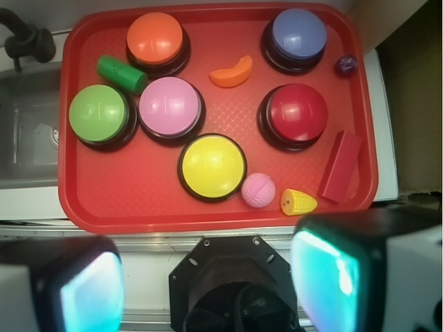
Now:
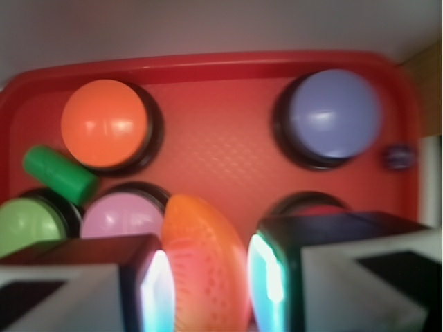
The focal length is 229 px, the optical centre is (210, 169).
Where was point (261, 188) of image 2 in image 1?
[256, 87]
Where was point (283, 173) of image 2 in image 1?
[270, 77]
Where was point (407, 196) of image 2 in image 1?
[356, 93]
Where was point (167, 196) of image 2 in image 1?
[194, 88]
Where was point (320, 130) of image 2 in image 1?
[291, 41]
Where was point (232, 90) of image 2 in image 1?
[234, 27]
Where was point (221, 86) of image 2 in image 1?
[227, 24]
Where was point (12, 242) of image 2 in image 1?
[86, 115]
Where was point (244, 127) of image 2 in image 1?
[243, 49]
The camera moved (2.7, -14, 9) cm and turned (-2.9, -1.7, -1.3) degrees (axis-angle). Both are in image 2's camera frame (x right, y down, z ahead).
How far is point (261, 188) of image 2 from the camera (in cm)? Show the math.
In image 1: (256, 87)
Lens distortion: small
Corrected for the turn = (256, 87) rotated by (2.9, 1.7, 1.3) degrees = (266, 74)
Shift in y = 74 - 188 = -114 px
Pixels from centre = 74 - 169 = -95 px
Depth = (focal length × move down - pixels from centre × move ahead) / shift = (229 × (-14) - (-95) × 9) / (-114) = (-3206 - (-855)) / (-114) = -2351 / (-114) = 20.6 cm
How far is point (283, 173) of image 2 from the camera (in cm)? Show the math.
In image 1: (270, 77)
Lens distortion: small
Corrected for the turn = (270, 77) rotated by (2.9, 1.7, 1.3) degrees = (281, 64)
Shift in y = 64 - 173 = -109 px
Pixels from centre = 64 - 169 = -105 px
Depth = (focal length × move down - pixels from centre × move ahead) / shift = (229 × (-14) - (-105) × 9) / (-109) = (-3206 - (-945)) / (-109) = -2261 / (-109) = 20.7 cm
